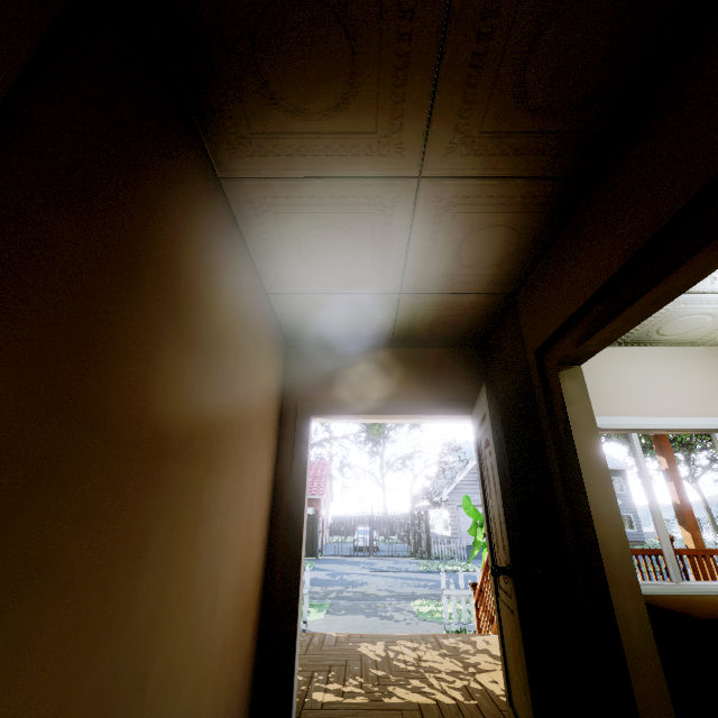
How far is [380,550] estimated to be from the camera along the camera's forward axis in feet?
83.3

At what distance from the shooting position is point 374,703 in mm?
2680

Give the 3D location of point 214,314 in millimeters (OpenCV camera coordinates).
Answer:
(-703, -216, 1751)

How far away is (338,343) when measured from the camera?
346 centimetres

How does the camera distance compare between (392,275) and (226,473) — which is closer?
(226,473)

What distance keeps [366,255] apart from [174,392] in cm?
143

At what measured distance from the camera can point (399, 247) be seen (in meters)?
2.23

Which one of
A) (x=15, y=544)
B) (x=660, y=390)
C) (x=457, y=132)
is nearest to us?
(x=15, y=544)

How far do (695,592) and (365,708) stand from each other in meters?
2.58

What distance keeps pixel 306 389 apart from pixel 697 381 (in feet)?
11.9

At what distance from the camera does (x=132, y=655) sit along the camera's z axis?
113 cm

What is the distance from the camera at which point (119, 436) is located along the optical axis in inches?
41.8

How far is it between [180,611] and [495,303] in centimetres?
267

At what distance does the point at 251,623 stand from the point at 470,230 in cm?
284

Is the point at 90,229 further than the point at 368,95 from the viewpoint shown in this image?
No

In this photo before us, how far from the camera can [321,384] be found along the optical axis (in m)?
3.35

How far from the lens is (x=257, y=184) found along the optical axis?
1816 mm

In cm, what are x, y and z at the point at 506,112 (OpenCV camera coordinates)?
(61, -102, 149)

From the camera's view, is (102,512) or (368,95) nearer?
(102,512)

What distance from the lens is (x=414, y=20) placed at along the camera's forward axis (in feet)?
3.99

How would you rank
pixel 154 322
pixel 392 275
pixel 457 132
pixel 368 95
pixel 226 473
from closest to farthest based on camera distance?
pixel 154 322 → pixel 368 95 → pixel 457 132 → pixel 226 473 → pixel 392 275

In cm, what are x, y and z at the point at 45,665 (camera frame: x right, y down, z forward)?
(-71, 70, 81)

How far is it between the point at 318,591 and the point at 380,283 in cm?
1298
